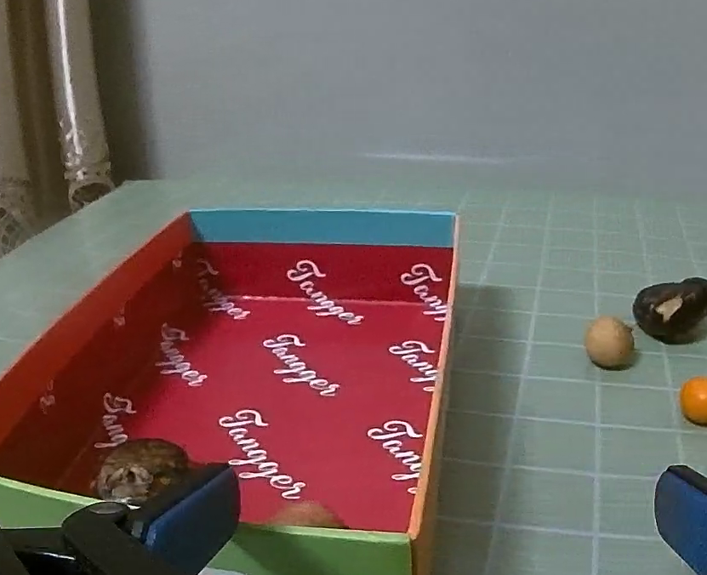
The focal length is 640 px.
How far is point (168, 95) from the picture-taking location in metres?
0.714

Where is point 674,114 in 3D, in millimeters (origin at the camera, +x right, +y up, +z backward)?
(293, 166, -525)

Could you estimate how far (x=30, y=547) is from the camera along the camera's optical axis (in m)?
0.085

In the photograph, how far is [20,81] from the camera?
2.102 feet

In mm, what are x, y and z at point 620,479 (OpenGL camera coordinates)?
(106, -77, -232)

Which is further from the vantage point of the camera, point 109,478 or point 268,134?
point 268,134

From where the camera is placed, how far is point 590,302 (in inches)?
14.56

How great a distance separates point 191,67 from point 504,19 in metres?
0.354

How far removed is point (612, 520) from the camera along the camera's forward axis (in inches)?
8.35

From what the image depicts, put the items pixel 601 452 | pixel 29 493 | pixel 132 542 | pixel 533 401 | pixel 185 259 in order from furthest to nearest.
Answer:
pixel 185 259 > pixel 533 401 > pixel 601 452 > pixel 29 493 > pixel 132 542

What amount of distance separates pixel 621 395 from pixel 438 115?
0.399 metres

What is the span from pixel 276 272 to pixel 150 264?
81 mm

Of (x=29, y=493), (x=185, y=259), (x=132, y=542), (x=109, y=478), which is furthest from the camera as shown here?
(x=185, y=259)

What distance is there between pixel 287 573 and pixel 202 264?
264mm

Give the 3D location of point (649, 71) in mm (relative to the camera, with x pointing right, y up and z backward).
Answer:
(266, 204, -518)

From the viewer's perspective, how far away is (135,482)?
0.213 metres

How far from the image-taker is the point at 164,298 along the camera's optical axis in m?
0.354

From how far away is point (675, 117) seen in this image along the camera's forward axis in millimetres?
526

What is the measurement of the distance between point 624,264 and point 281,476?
0.287 m

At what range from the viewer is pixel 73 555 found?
8.5cm

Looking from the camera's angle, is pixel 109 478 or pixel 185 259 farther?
pixel 185 259

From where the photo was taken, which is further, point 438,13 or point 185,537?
point 438,13

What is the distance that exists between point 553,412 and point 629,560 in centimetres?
9.3
